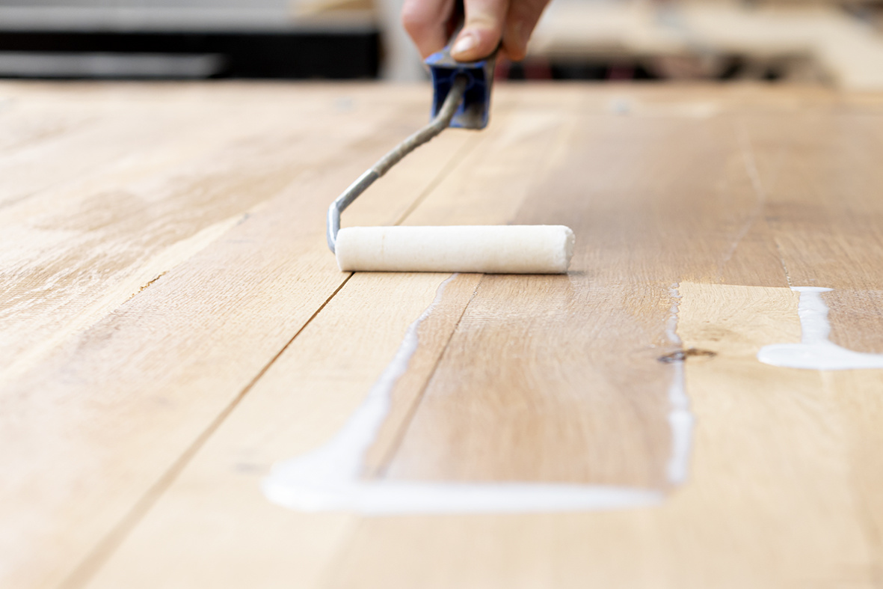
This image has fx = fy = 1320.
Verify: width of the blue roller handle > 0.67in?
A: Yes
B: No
A
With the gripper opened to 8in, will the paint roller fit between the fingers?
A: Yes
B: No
A
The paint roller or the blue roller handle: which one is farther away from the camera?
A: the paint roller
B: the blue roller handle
B
